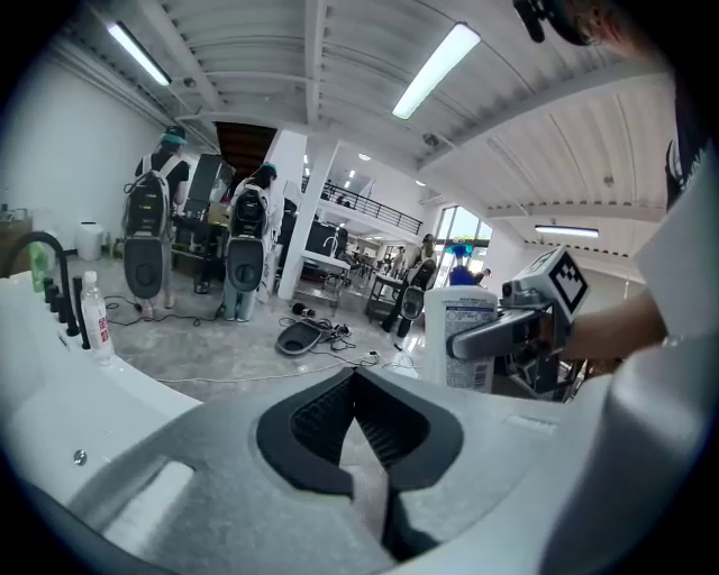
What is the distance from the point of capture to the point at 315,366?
53.35 inches

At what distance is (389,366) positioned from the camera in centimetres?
166.0

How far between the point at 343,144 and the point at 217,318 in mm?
2941

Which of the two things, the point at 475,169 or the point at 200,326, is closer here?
the point at 200,326

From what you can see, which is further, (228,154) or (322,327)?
(228,154)

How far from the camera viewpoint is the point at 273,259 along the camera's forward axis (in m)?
2.119

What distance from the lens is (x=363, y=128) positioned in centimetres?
205.6

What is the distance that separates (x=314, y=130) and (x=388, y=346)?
10.957 feet

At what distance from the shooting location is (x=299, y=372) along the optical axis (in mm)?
1231

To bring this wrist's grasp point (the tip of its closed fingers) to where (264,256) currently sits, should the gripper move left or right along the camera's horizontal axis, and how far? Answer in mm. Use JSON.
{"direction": "left", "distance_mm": 811}

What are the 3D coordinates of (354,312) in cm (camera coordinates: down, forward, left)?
(49.1, 295.7, 3.2)

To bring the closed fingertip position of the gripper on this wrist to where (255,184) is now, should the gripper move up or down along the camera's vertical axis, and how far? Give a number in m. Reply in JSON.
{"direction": "up", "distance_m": 0.933}

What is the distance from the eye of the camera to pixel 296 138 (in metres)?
2.715

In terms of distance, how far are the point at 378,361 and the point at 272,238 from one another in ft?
5.344

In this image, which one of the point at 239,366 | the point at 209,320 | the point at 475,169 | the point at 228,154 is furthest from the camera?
the point at 228,154

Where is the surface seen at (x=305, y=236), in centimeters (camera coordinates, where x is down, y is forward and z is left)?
(-72.2, 240.8, 75.9)

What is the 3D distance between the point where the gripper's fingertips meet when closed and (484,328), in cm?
11.9

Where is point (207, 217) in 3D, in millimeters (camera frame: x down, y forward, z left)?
(-1056, 2037, 2317)

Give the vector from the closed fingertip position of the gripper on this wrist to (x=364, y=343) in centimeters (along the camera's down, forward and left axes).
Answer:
(65.9, 189.9, -9.3)

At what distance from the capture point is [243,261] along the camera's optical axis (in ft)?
4.158

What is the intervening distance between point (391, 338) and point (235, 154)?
15.422 feet

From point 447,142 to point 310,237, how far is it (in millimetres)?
2367

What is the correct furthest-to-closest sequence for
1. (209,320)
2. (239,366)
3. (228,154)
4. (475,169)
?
1. (228,154)
2. (475,169)
3. (209,320)
4. (239,366)

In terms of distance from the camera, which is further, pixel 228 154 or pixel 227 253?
pixel 228 154

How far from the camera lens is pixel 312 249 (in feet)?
8.688

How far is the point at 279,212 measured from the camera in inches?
56.89

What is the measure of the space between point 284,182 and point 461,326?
4296 millimetres
